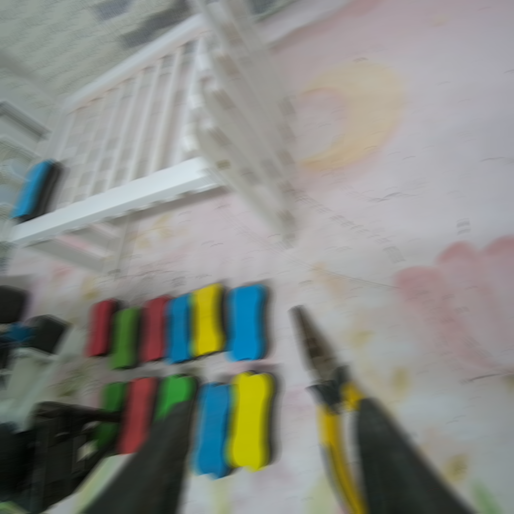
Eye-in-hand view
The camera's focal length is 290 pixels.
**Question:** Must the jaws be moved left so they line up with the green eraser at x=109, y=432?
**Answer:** yes

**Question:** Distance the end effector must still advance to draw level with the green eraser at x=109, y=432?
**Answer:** 13.8 cm

